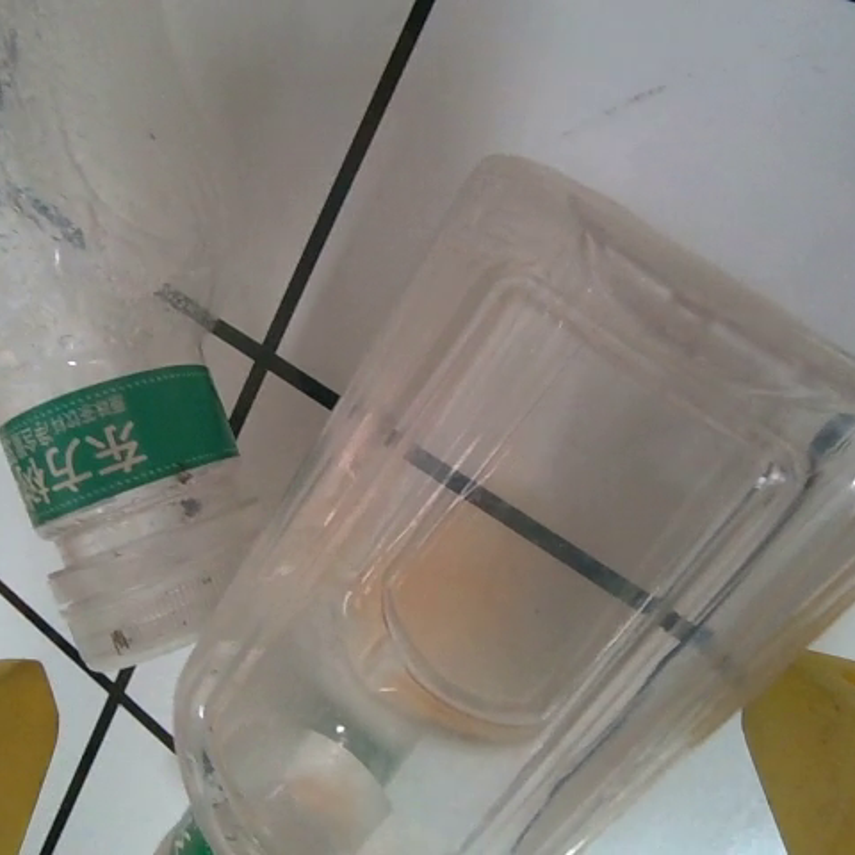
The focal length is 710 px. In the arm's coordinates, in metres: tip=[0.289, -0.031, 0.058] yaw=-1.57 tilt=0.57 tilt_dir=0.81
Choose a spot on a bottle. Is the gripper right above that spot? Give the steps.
Bottle: pixel (597, 485)
Spot straight below the gripper: (500, 591)
Offset right in the image: about 0.018 m
Offset up in the image: about 0.021 m
Image right, in the arm's axes = (cos(yaw), sin(yaw)) = (cos(-1.57), sin(-1.57)) = (0.001, -1.000)
Image up, in the arm's axes = (-sin(yaw), cos(yaw)) = (1.000, 0.001)
Move = offset right * image right + offset up * image up = 0.018 * (0.001, -1.000) + 0.021 * (1.000, 0.001) = (0.021, -0.018) m
Goal = tip + move = (0.289, -0.031) + (0.021, -0.018) = (0.310, -0.049) m
Length of the move = sqrt(0.021^2 + (-0.018)^2) = 0.028 m
Lined up (within 0.02 m)? 0.028 >= 0.02, so no
